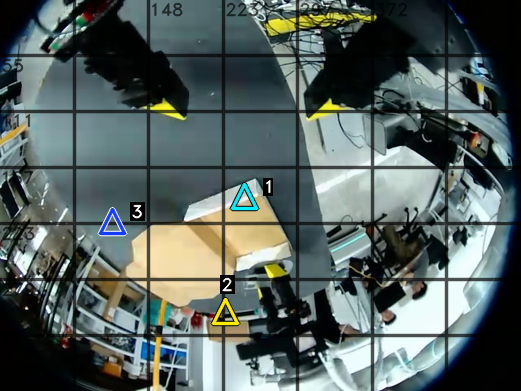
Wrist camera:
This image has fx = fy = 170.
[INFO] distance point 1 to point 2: 80.4 cm.
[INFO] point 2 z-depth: 70.8 cm.
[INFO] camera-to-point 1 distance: 26.6 cm.
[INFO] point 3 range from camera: 34.3 cm.
